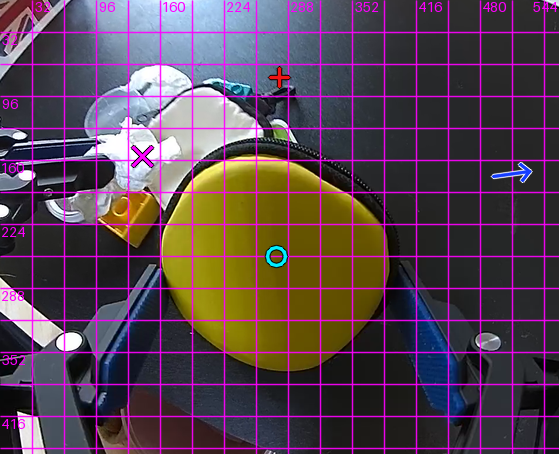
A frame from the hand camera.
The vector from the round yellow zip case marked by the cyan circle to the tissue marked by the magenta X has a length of 110 mm.
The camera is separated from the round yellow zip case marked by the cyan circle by 101 mm.
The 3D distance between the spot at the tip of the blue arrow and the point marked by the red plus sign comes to 193 mm.
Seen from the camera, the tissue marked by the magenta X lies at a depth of 174 mm.
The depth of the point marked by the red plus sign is 254 mm.
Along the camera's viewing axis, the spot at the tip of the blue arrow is 198 mm out.
